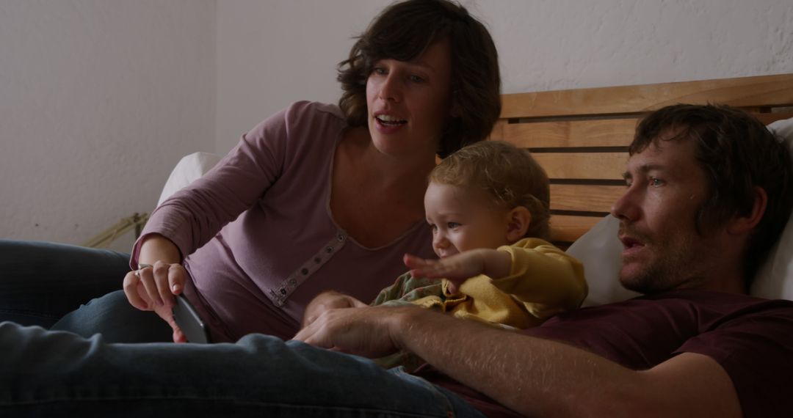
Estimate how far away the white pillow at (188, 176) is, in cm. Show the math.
Endpoints: (157, 200), (221, 157)
True size: about 24.3 cm
Size in pixels = sqrt((221 - 157)^2 + (200 - 157)^2) = 77 px
Focal length: about 770 px
Depth = focal length * true size / size in pixels = 770 * 24.3 / 77 = 243.0 cm
